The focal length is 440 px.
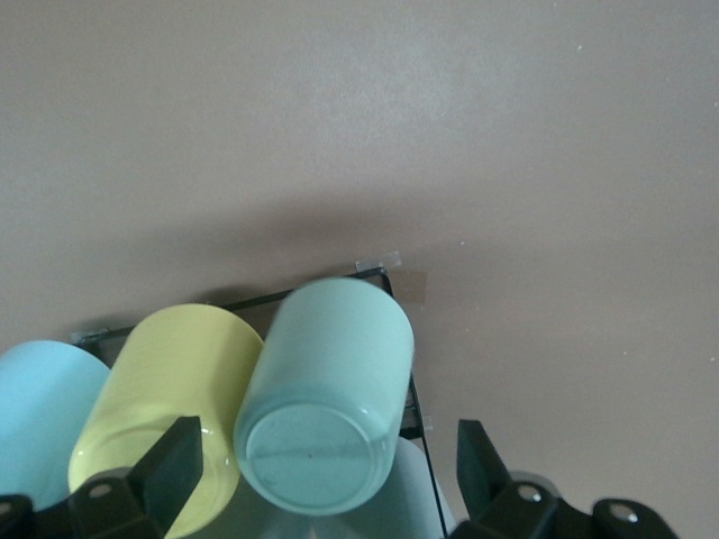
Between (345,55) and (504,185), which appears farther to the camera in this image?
(504,185)

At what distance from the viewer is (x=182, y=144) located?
273 mm

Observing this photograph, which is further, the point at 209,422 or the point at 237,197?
the point at 237,197

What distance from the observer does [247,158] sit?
0.277 meters

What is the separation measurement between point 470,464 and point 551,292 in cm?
20.9

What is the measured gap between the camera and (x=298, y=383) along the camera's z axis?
0.156 meters

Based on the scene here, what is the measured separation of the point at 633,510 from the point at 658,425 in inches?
11.97

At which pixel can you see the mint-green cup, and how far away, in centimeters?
[326, 410], 15.4 centimeters

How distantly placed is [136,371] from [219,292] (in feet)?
0.405

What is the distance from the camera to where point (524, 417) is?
13.04 inches

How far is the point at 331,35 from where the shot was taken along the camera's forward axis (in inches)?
10.21

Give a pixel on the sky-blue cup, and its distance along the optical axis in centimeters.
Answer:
(39,410), 18.6 centimeters

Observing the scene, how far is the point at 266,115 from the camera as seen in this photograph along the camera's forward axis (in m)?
0.270

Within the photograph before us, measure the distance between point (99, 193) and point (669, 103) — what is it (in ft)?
1.216

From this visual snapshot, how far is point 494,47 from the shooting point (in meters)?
0.264

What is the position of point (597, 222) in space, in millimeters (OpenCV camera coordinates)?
(159, -33, 293)

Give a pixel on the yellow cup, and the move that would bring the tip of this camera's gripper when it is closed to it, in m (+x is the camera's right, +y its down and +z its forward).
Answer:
[169, 394], offset (-0.064, -0.012, 0.004)

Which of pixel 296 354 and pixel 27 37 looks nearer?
pixel 296 354

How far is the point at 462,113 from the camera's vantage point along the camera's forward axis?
273mm

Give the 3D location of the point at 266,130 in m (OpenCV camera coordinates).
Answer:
(-0.060, -0.088, 0.273)
